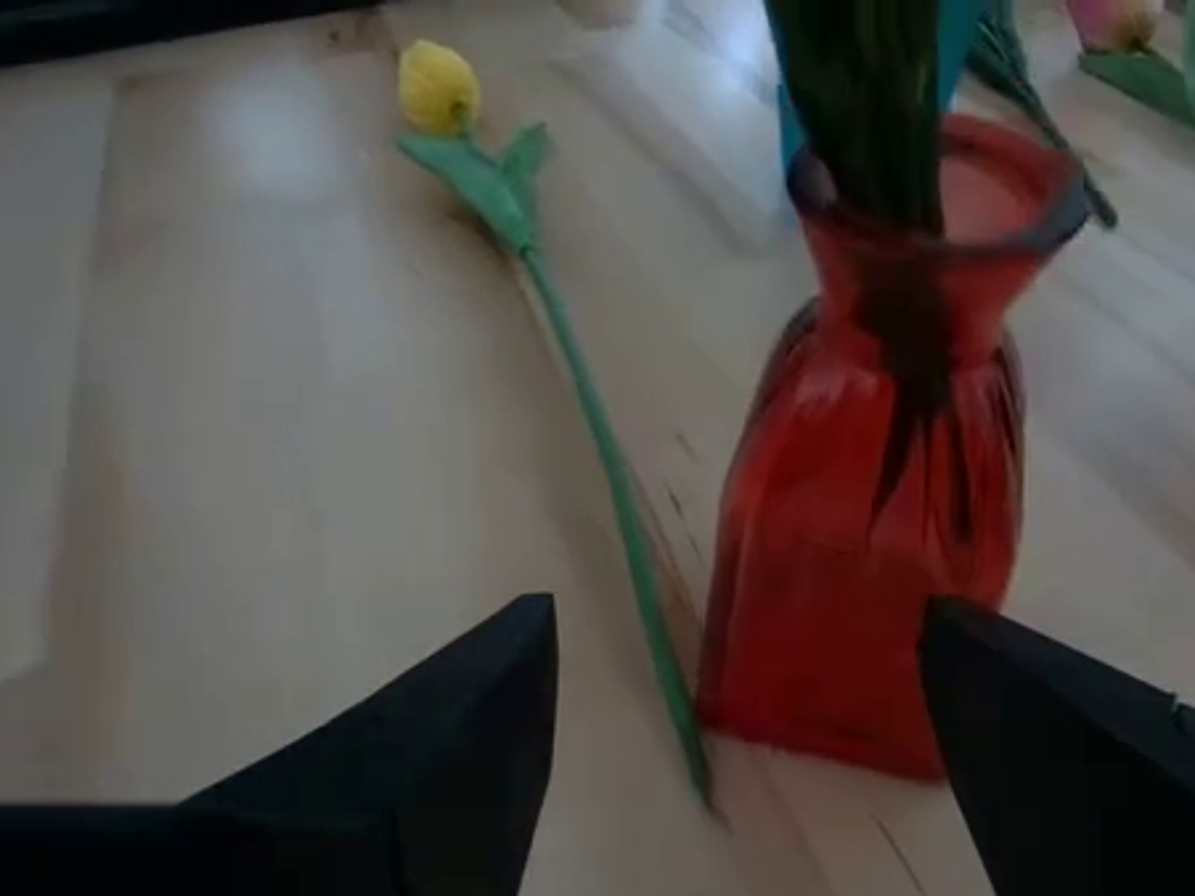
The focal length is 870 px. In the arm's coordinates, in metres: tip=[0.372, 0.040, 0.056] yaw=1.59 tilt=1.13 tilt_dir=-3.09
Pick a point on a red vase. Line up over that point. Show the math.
Red vase: at (870, 534)
Where the gripper would land: (753, 840)
Offset right in the picture: about 0.019 m
Offset up in the picture: about 0.021 m
Picture right, in the arm's axes = (cos(yaw), sin(yaw)) = (cos(1.59), sin(1.59)) = (-0.019, 1.000)
Picture up, in the arm's axes = (-sin(yaw), cos(yaw)) = (-1.000, -0.019)
Move = offset right * picture right + offset up * picture up = 0.019 * (-0.019, 1.000) + 0.021 * (-1.000, -0.019) = (-0.021, 0.019) m
Target = tip + move = (0.372, 0.040) + (-0.021, 0.019) = (0.351, 0.059) m
Length of the move = sqrt((-0.021)^2 + 0.019^2) = 0.028 m
Lined up to begin with (within 0.02 m)? 0.028 >= 0.02, so no
